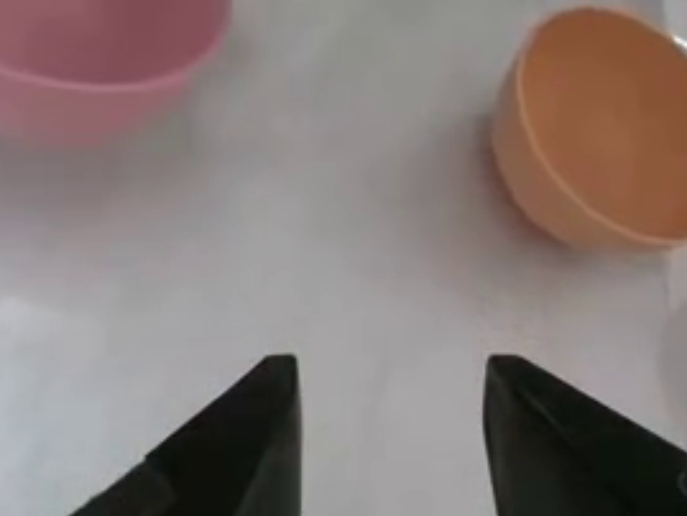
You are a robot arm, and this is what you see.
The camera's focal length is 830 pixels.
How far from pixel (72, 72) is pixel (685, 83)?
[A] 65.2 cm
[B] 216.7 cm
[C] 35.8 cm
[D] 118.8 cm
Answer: C
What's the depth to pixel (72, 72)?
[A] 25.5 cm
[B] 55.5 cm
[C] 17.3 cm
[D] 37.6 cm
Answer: D
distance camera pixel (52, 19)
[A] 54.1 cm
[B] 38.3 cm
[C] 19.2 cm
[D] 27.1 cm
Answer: B
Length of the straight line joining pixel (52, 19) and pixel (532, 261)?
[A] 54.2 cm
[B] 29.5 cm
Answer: B
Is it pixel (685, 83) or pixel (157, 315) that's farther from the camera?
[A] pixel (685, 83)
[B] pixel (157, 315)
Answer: A
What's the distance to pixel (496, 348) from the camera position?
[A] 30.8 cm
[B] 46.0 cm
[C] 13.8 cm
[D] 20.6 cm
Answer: B
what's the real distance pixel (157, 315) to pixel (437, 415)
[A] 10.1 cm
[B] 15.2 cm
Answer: B
